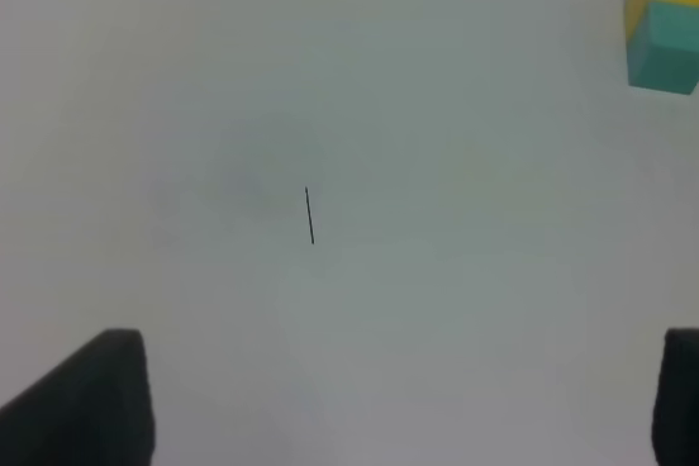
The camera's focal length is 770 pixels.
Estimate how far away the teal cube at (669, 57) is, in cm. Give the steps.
Real span ≈ 5.3 cm
Edge pixels: (665, 90), (677, 3)
Apparent span = √((677 - 665)² + (90 - 3)²) = 88 px
Depth = focal length × real span / apparent span = 770 × 5.3 / 88 = 46.4 cm
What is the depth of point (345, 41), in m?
0.496
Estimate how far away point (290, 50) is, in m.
0.488
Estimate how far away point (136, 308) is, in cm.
37.9
